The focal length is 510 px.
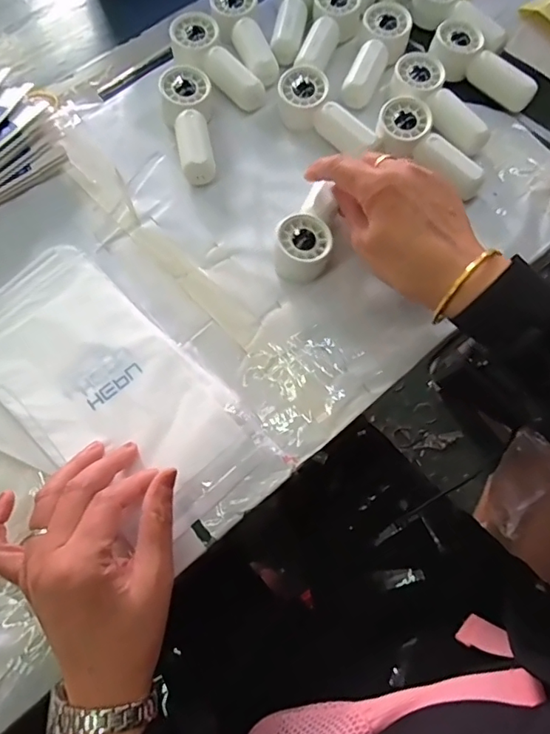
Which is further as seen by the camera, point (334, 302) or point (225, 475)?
point (334, 302)

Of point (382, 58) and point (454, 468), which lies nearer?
point (382, 58)

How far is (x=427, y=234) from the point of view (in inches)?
13.68

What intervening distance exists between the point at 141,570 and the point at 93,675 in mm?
60

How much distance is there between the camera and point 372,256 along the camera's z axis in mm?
367

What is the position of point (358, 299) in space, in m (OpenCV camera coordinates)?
(0.069, -0.056, 0.426)

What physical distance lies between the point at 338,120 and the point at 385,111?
0.144ft

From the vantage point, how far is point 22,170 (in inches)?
17.88

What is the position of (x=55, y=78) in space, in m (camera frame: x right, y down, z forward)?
(-0.224, -0.295, 0.525)

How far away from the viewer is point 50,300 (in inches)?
16.76

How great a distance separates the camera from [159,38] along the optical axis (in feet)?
1.72

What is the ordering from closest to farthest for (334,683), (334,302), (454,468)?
(334,302)
(334,683)
(454,468)

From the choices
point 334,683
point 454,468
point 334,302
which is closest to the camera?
point 334,302

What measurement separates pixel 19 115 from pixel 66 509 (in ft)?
1.12

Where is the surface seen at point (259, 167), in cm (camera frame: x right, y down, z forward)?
(-1.5, -18.4, 47.5)

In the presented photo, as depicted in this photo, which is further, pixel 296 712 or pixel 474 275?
pixel 296 712

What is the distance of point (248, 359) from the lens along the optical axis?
1.353ft

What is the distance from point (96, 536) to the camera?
30.3cm

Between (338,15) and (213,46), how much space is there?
132 mm

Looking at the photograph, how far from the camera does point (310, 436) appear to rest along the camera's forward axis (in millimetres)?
391

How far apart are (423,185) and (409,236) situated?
0.121 ft

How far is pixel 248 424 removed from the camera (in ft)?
1.27

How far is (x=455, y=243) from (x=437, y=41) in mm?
281
